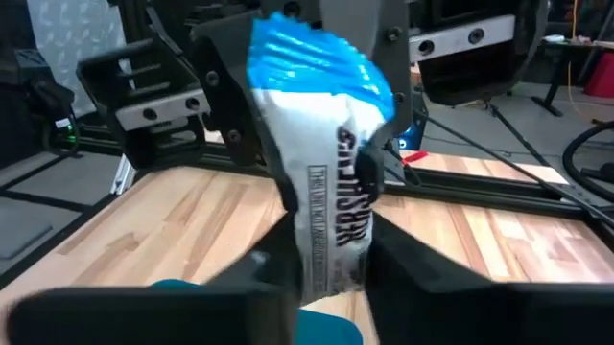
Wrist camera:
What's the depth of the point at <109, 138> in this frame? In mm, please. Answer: 619 mm
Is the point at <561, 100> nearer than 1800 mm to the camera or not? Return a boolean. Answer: False
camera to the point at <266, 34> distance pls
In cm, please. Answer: 6.9 cm
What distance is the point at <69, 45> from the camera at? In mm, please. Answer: 2241 mm
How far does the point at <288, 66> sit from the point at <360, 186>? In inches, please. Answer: 1.2 in
